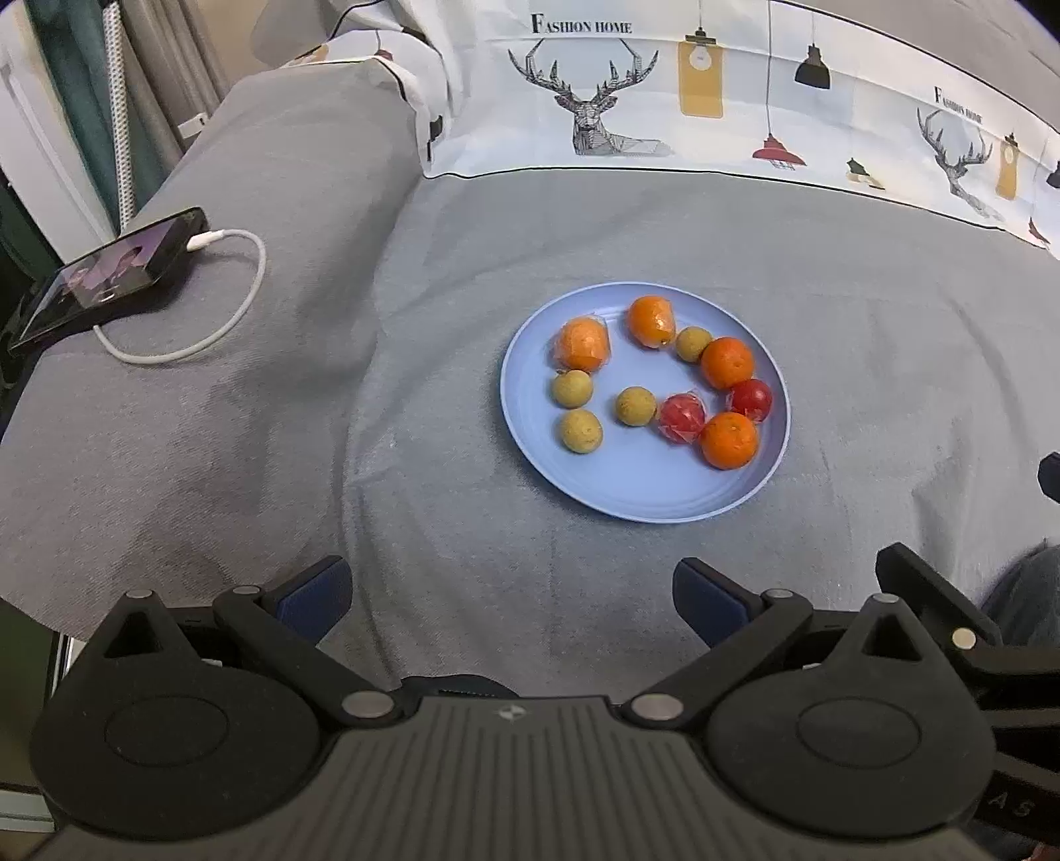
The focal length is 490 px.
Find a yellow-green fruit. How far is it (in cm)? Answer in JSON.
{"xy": [580, 428], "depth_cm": 30.6}
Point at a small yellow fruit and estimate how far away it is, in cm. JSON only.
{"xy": [635, 405], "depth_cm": 31.4}
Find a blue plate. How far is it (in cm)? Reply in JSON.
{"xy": [638, 476], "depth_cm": 30.6}
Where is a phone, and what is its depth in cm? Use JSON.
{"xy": [126, 276], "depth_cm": 19.7}
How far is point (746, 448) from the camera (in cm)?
28.8
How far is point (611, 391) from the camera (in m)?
0.340
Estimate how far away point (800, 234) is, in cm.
42.9
